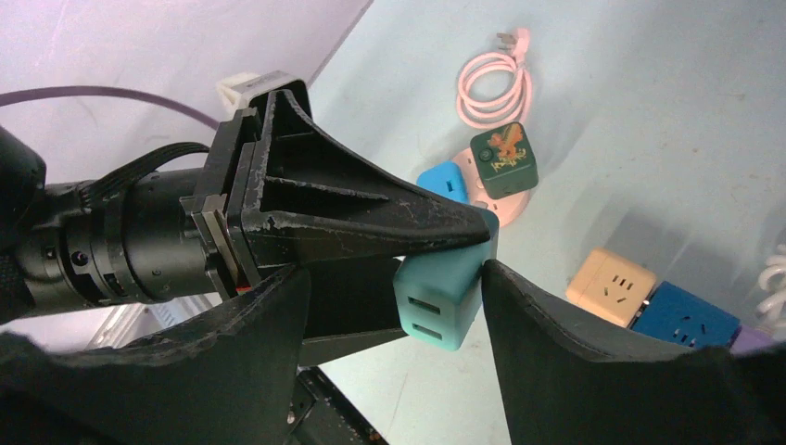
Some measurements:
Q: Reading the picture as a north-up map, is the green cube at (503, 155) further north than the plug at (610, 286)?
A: yes
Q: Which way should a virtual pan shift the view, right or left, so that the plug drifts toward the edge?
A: left
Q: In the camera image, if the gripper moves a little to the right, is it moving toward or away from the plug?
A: toward
